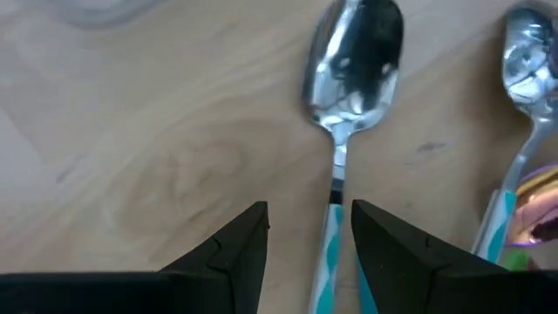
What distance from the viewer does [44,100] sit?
105 millimetres

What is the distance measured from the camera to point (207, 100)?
0.364 ft

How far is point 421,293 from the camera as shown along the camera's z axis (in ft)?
0.203

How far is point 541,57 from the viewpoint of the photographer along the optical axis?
112mm

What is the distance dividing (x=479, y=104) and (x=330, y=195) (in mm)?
78

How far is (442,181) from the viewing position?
0.125m

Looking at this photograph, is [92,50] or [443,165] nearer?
[92,50]

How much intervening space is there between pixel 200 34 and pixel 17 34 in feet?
0.211

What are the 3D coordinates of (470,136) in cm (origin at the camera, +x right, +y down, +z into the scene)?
(8.4, -1.0, 12.4)

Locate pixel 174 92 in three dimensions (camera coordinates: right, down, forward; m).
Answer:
(-0.041, -0.026, 0.109)

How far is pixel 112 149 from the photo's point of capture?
109 mm

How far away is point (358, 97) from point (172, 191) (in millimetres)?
83

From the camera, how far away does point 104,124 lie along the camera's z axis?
108 mm

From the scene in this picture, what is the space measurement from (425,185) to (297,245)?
0.062m

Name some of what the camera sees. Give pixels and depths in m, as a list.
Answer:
- steel spoon [354, 60]: 0.106 m
- teal-and-white striped handle [330, 253]: 0.116 m

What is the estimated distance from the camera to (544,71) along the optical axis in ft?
0.366
